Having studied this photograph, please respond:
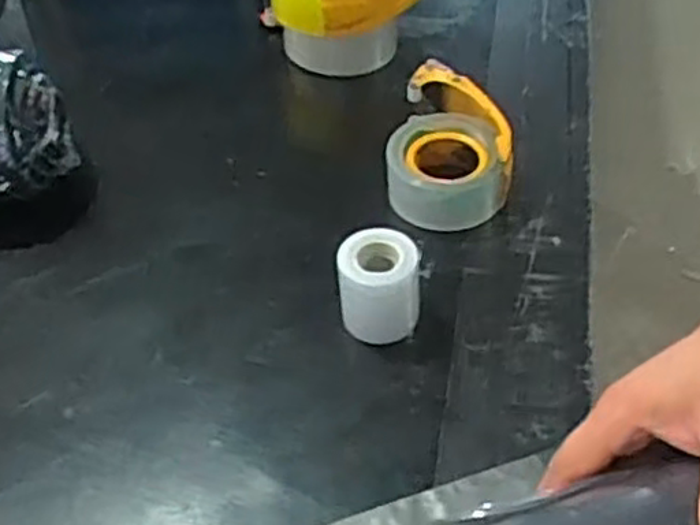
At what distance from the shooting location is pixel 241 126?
0.897m

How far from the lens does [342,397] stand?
0.658 m

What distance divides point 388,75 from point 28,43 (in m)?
0.486

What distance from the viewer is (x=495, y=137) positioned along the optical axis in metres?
0.761

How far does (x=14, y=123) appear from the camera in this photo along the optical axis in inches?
29.72

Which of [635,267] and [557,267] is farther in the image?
[635,267]

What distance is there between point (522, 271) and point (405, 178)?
126 mm

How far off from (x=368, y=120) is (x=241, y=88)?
0.157 m

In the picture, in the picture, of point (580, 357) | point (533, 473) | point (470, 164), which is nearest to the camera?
point (533, 473)

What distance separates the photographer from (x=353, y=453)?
617mm

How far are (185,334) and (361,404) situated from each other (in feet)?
0.522

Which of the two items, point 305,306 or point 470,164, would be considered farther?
point 470,164

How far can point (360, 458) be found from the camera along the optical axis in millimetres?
613

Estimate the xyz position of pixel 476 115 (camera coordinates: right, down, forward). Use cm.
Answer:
(11.6, -13.4, 81.0)

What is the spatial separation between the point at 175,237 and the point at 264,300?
0.114 m

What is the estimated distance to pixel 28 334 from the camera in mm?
712

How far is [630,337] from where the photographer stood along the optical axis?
77.87 inches

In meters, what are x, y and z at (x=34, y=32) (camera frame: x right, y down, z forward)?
(-0.395, -0.289, 1.136)

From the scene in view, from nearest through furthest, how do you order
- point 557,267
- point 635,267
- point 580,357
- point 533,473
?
point 533,473 → point 580,357 → point 557,267 → point 635,267

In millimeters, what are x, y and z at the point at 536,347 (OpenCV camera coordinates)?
(142, 65, 672)

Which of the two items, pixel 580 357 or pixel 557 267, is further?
pixel 557 267

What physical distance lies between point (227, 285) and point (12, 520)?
242 mm

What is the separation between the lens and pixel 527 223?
77.1 centimetres
